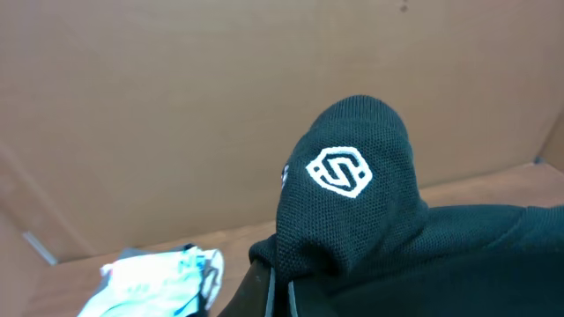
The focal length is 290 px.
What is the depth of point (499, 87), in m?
0.779
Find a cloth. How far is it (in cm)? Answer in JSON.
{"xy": [163, 284], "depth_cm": 57.1}
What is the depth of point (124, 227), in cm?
76.6
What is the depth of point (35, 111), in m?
0.549
